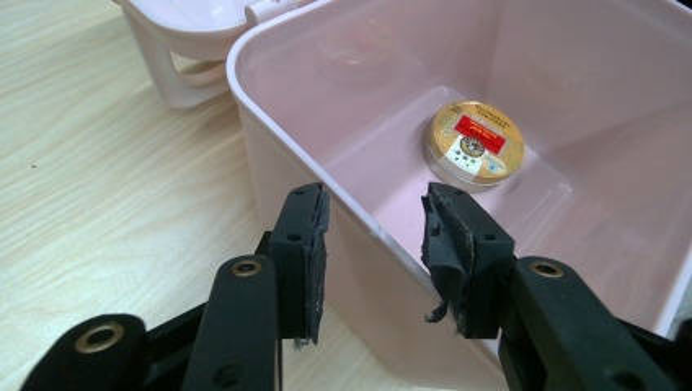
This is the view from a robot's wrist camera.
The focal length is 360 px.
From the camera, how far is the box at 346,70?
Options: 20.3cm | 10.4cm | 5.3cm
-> 20.3cm
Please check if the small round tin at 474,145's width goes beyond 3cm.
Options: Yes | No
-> Yes
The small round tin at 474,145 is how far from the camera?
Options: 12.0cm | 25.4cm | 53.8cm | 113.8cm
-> 25.4cm
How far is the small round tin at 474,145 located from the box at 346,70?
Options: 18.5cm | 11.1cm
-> 11.1cm
